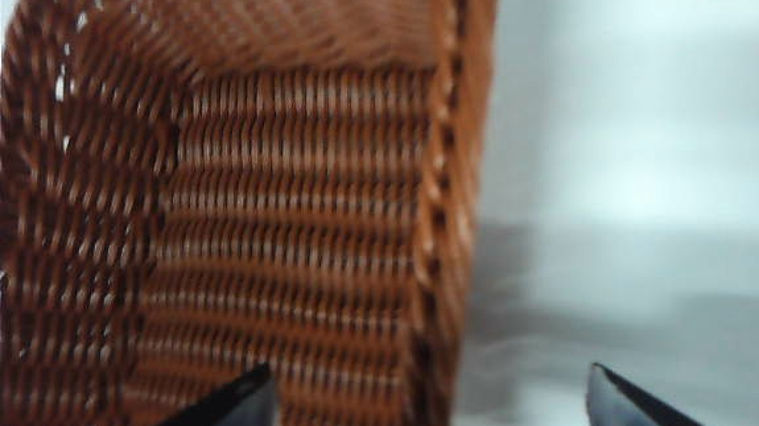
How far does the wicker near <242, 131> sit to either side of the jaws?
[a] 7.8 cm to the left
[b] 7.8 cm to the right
a
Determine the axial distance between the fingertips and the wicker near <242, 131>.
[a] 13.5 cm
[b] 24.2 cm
a
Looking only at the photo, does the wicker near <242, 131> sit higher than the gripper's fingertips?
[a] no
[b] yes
b
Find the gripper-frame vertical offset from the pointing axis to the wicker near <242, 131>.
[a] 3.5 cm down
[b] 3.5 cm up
b
